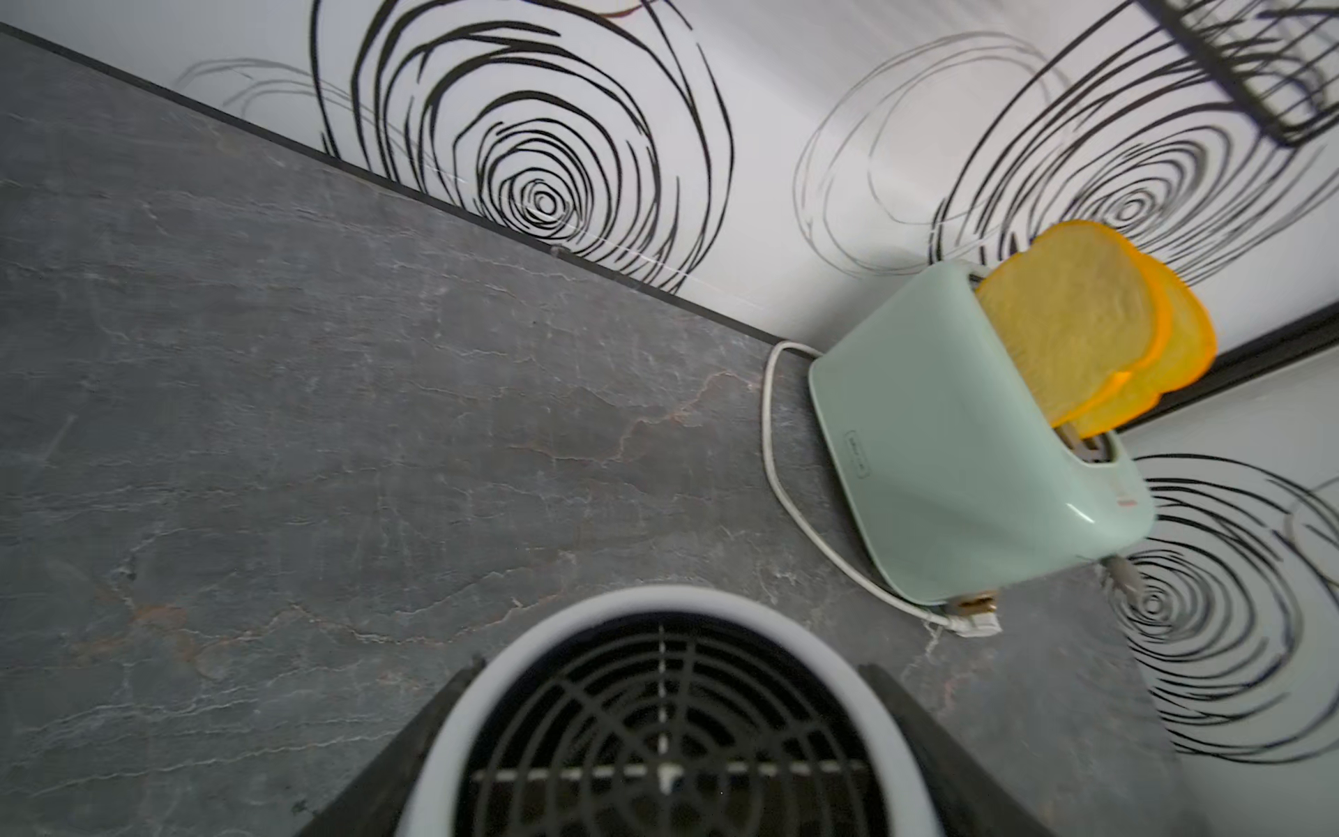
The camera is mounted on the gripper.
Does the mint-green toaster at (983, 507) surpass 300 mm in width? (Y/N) N
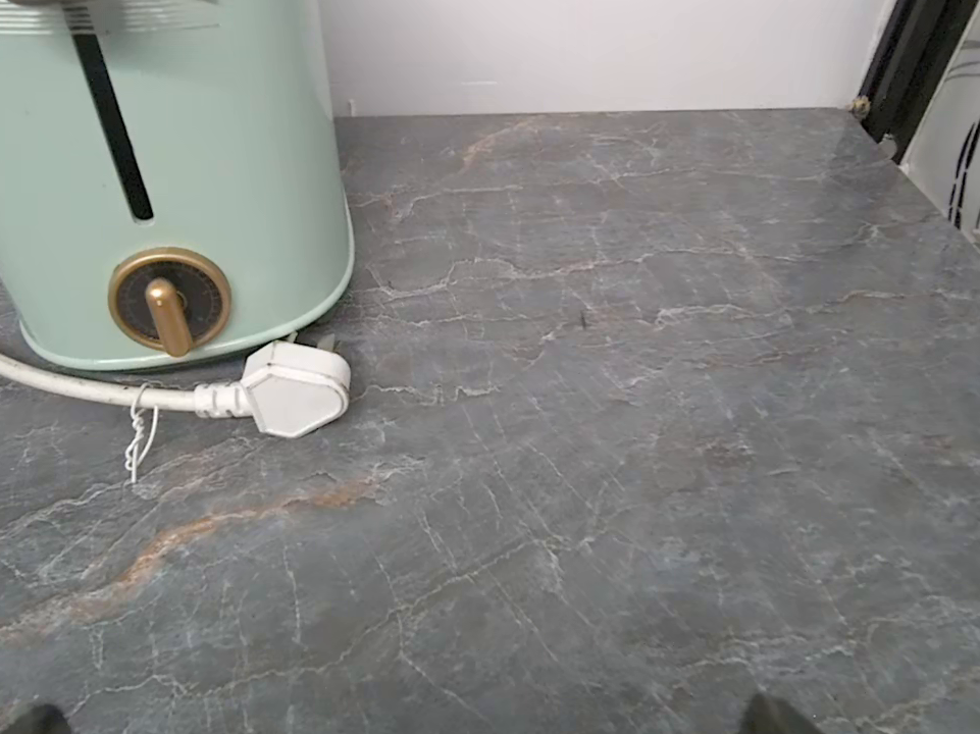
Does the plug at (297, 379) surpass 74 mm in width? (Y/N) N
